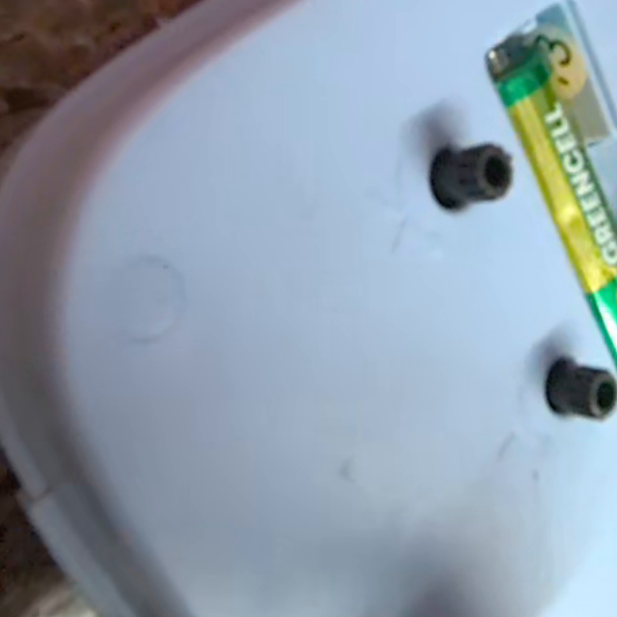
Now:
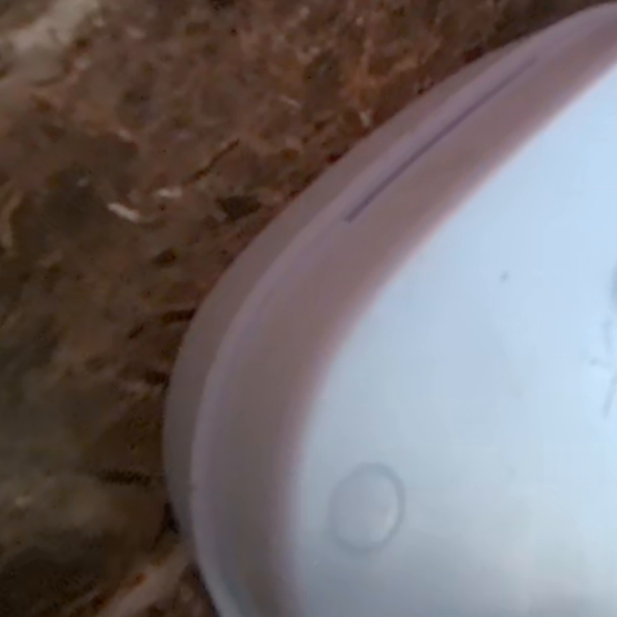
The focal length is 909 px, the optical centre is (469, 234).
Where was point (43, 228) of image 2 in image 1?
out of view
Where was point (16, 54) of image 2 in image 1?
out of view
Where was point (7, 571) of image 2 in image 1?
out of view
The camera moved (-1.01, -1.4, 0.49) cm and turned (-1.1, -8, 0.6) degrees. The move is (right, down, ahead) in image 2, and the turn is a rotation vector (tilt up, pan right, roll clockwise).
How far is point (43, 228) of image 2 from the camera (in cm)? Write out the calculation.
Match in image 1: out of view, so can't triangulate
Estimated depth ≈ 10.0 cm
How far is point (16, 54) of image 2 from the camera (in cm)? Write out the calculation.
Match in image 1: out of view, so can't triangulate
Estimated depth ≈ 9.9 cm
